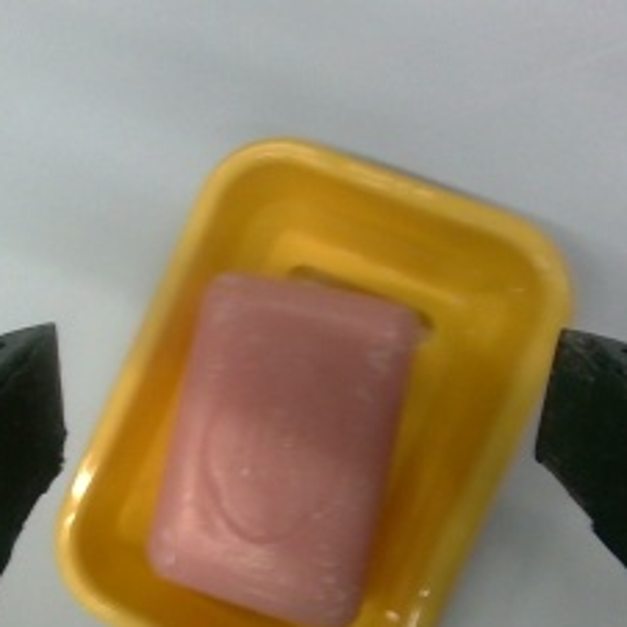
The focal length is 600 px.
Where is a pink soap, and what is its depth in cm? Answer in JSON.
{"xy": [284, 442], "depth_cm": 13.7}
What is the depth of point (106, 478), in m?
0.16
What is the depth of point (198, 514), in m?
0.14
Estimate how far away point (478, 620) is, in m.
0.16
